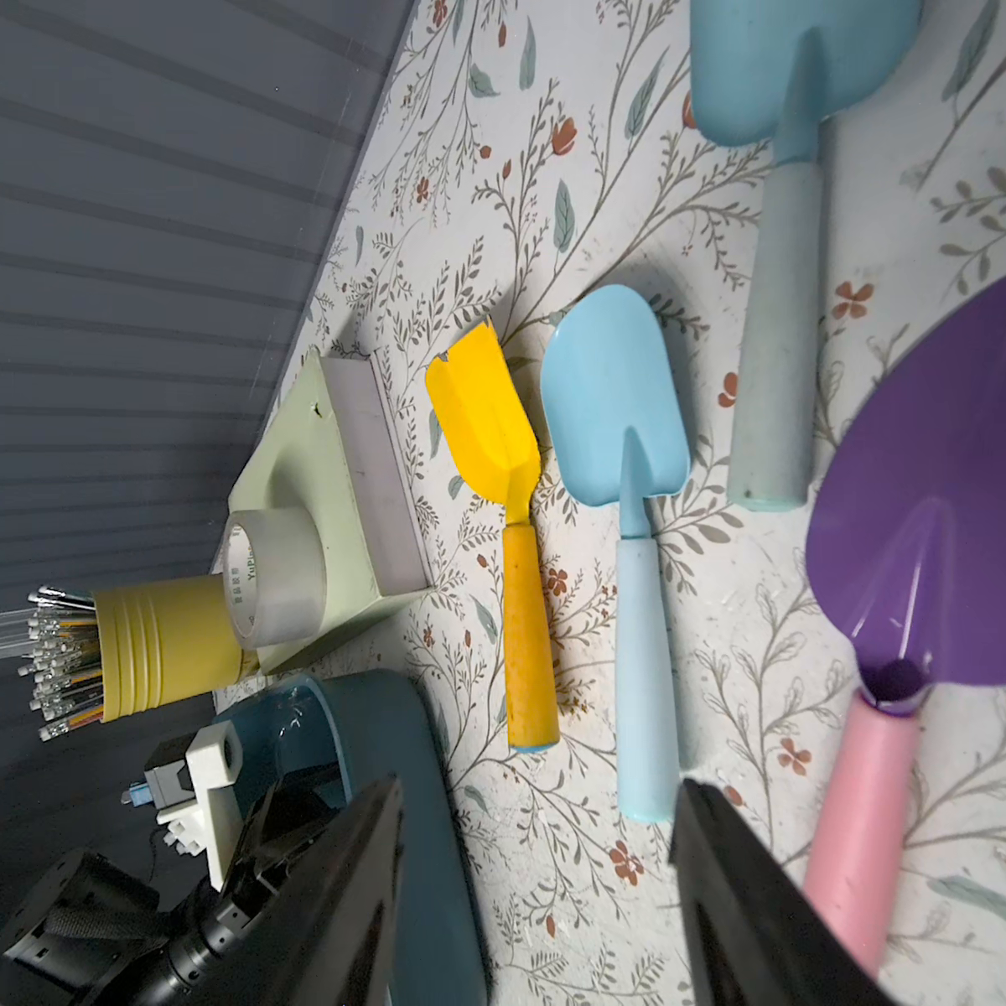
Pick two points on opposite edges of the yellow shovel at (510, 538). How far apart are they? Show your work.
Real span ~ 19.9 cm
Edge pixels: (464, 336), (557, 741)
Span in pixels = sqrt((557 - 464)**2 + (741 - 336)**2) = 416 px
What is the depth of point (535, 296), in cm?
29.1
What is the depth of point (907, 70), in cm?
16.7
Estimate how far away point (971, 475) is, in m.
0.143
